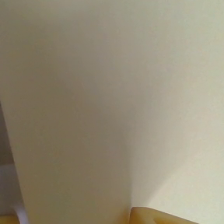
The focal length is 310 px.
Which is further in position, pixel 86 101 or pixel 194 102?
pixel 194 102

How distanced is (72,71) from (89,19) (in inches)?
0.51

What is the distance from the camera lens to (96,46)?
0.076 metres

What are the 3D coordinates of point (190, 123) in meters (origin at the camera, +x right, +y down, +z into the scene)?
(0.025, 0.004, 0.105)

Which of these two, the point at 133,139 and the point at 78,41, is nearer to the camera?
the point at 78,41

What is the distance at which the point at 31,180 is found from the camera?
8.1 cm

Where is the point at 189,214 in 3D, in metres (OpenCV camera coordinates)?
(0.030, 0.040, 0.125)

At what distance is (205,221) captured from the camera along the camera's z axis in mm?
133

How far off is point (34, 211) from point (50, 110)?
3.1 cm

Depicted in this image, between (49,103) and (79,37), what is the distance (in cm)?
1.8

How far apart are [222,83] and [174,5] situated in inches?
1.38

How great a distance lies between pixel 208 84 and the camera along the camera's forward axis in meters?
0.103

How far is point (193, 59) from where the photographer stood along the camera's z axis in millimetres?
95

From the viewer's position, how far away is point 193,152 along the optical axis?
11.2 centimetres

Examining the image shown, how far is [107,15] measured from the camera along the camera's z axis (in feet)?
0.246

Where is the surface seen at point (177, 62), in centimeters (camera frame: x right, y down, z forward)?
(1.9, -1.4, 9.2)

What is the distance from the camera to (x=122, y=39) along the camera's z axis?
0.261 feet

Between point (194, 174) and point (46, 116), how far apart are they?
6.5cm

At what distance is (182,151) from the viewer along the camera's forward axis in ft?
0.357

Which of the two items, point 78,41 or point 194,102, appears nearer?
point 78,41

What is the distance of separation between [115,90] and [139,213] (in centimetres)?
3.5
